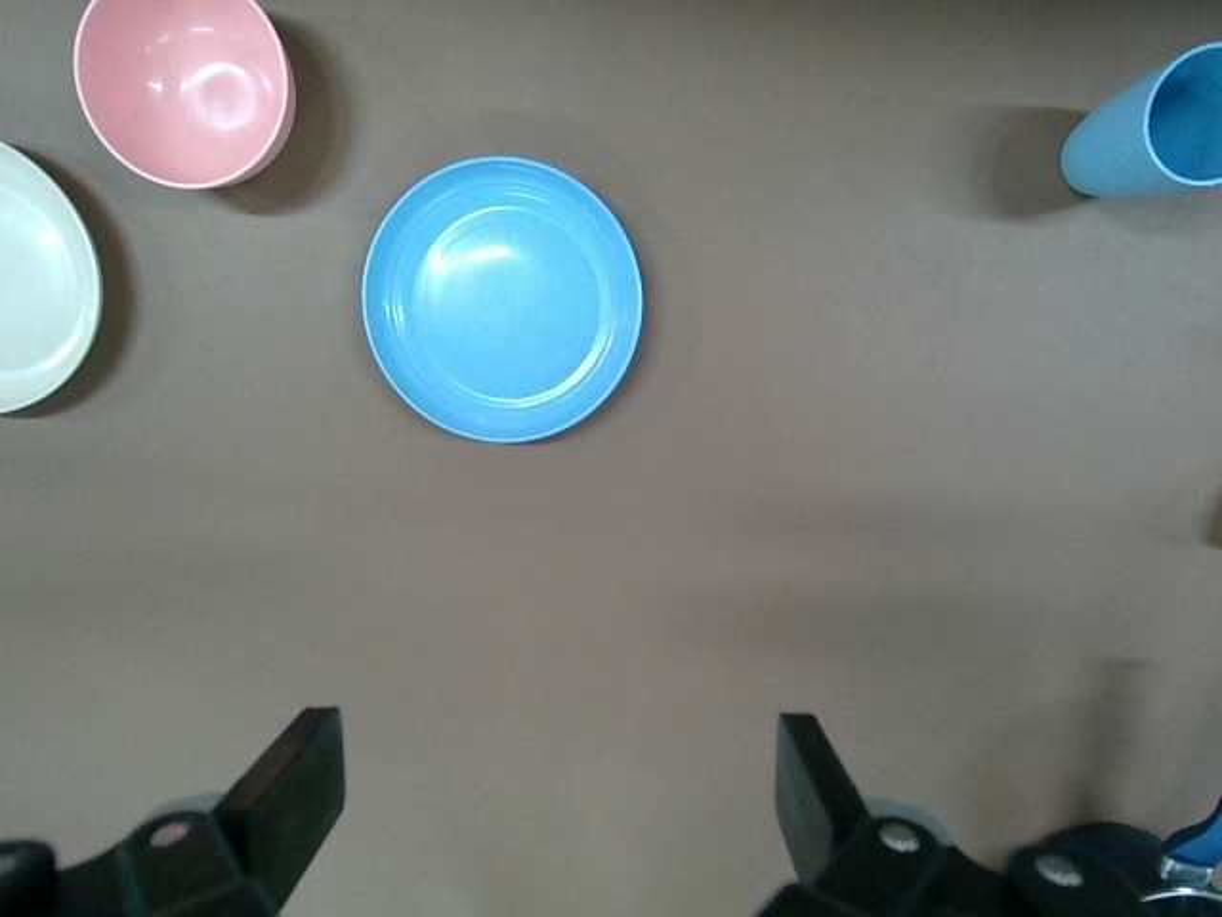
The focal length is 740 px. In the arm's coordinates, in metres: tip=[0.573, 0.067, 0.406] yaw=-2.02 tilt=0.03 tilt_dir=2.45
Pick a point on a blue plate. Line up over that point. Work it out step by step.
Blue plate: pixel (503, 277)
Where the gripper would land: (600, 461)
Offset right in the image ≈ -0.069 m
Offset up in the image ≈ 0.137 m
Image right, in the arm's axes = (cos(yaw), sin(yaw)) = (cos(-2.02), sin(-2.02)) = (-0.434, -0.901)
Image up, in the arm's axes = (-sin(yaw), cos(yaw)) = (0.901, -0.434)
Move = offset right × image right + offset up × image up = -0.069 × (-0.434, -0.901) + 0.137 × (0.901, -0.434) = (0.153, 0.003) m
Target = tip + move = (0.573, 0.067) + (0.153, 0.003) = (0.726, 0.070) m
Length of the move = √(0.153² + 0.003²) = 0.153 m
Already lined up (within 0.02 m)? 0.153 ≥ 0.02, so no
